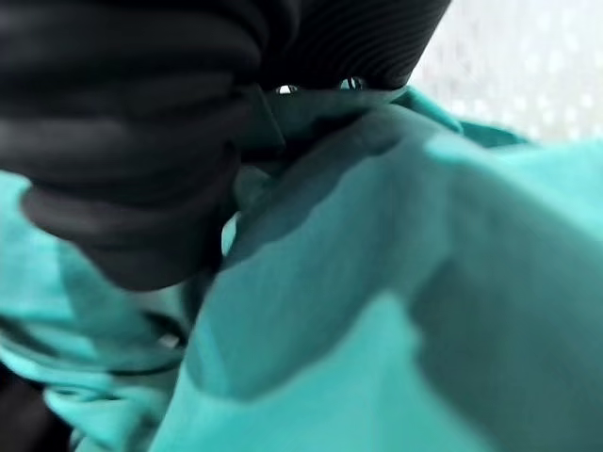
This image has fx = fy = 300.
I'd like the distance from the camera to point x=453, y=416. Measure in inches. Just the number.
2.6
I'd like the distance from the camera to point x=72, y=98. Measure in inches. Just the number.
2.5
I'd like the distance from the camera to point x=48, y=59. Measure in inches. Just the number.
2.5
